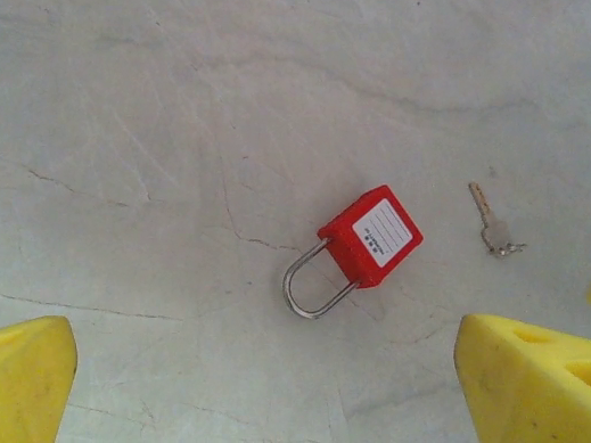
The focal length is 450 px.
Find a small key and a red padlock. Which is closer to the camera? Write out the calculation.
Small key: at (497, 235), depth ~ 29.9 cm
Red padlock: at (370, 238), depth ~ 23.6 cm
Comparison: 23.6 < 29.9
Closer: red padlock
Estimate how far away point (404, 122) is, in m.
0.300
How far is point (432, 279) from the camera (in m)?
0.268
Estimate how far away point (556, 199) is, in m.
0.334
